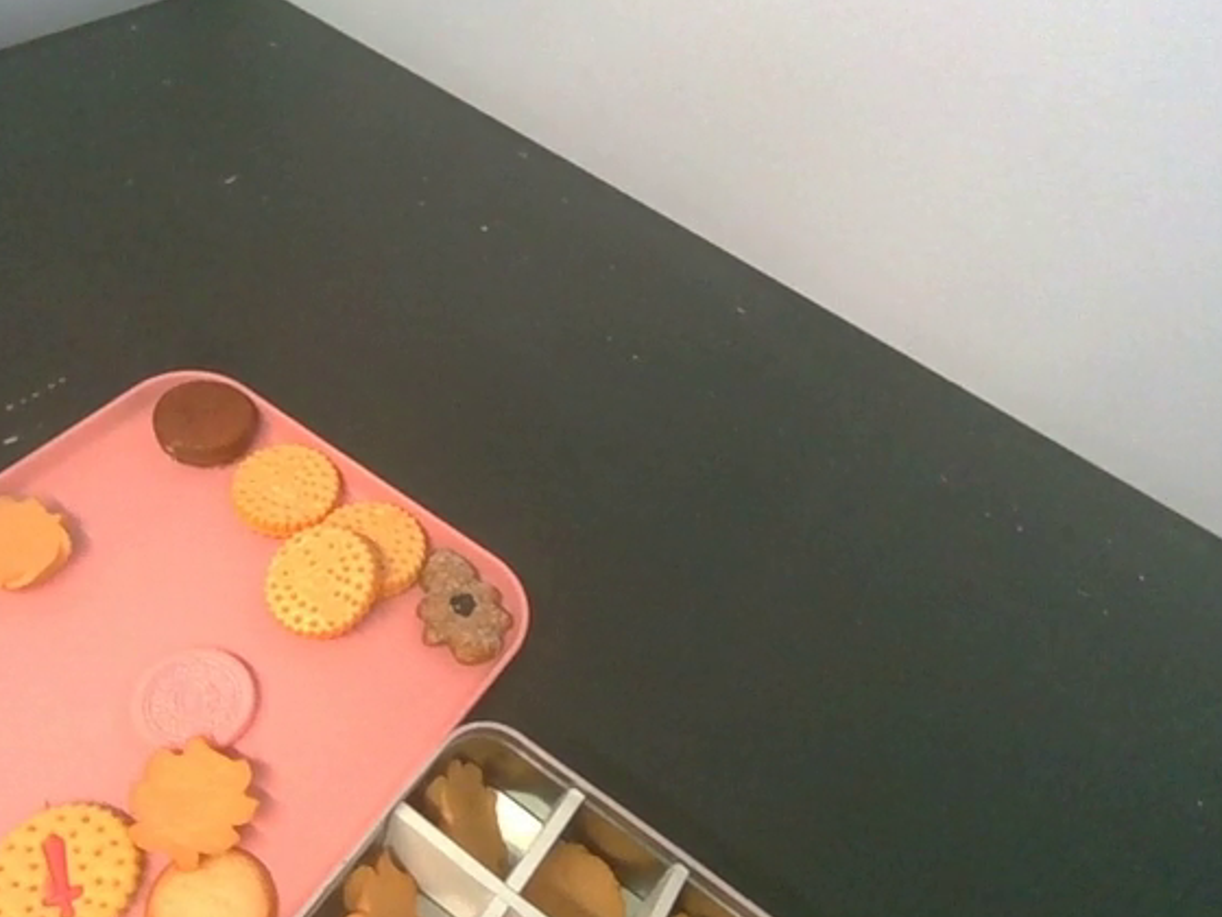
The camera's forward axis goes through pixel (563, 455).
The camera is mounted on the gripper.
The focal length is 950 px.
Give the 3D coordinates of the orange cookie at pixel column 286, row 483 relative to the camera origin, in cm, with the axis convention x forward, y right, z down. (42.4, -12.4, 1.3)
